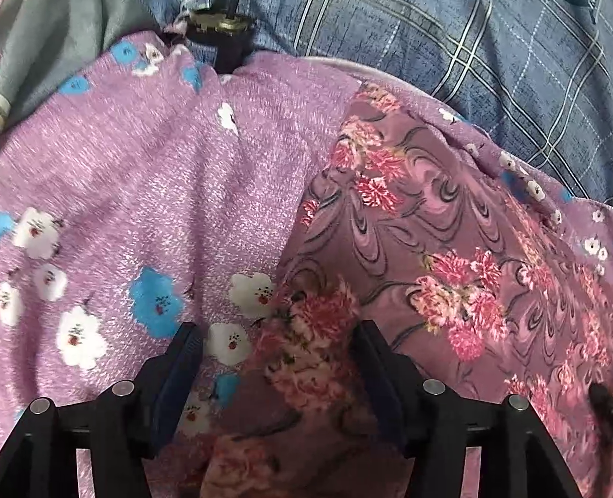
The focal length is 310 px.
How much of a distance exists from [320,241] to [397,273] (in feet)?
0.12

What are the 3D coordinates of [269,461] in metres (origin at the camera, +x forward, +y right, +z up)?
(0.082, -0.010, -0.068)

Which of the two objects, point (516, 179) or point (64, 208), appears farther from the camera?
point (516, 179)

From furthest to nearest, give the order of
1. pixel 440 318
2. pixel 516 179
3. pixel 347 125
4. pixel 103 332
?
1. pixel 516 179
2. pixel 347 125
3. pixel 440 318
4. pixel 103 332

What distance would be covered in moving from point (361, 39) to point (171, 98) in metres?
0.19

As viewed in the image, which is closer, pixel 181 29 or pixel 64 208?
pixel 64 208

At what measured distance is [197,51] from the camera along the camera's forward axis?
223 millimetres

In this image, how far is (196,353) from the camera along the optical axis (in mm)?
96

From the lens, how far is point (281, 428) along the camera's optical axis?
88 millimetres

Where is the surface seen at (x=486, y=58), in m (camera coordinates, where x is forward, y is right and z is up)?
(0.223, 0.182, 0.183)

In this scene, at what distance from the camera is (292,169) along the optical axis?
0.559 feet

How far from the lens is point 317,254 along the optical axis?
12.6 cm

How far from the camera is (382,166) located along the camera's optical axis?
0.538 ft

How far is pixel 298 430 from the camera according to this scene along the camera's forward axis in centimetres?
8.9

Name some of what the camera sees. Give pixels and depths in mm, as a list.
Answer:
- blue plaid sheet (447, 7): 202 mm

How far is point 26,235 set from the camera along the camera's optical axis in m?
0.09

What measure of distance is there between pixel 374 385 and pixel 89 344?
0.10 meters

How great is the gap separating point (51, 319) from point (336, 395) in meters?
0.11
